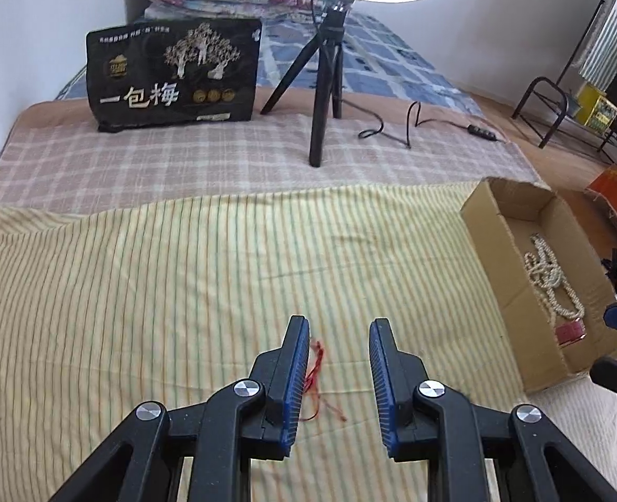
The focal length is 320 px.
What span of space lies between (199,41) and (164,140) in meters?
0.13

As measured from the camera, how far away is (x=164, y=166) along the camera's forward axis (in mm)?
343

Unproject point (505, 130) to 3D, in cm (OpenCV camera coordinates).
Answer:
(108.1, -67.4, 146.7)

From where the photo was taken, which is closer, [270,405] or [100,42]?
[270,405]

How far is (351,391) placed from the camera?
0.767ft

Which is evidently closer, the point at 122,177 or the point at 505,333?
the point at 505,333

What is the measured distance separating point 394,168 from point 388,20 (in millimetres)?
1414

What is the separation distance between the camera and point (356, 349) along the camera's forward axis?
0.26 metres

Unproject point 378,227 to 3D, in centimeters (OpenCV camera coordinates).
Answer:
(7.5, -2.5, 34.2)

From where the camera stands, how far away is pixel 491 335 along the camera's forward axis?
0.28 meters

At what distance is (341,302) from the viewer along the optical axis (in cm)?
28.0

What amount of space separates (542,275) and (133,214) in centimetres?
48.7

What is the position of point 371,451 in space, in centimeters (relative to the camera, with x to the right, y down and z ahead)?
(4.4, 15.1, 20.6)

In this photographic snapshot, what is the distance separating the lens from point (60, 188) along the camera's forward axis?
29.1 cm

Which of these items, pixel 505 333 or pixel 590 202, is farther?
pixel 590 202

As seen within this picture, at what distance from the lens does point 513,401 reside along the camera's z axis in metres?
0.24

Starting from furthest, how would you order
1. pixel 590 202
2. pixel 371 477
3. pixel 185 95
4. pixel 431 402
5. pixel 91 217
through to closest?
pixel 590 202 → pixel 185 95 → pixel 91 217 → pixel 371 477 → pixel 431 402

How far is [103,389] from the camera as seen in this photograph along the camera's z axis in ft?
0.63

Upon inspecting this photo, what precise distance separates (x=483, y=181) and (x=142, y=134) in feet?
1.43

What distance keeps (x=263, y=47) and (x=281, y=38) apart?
10.9 centimetres

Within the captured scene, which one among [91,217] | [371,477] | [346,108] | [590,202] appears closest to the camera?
[371,477]

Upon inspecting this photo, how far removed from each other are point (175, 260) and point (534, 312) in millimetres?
335

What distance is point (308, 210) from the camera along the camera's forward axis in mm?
340
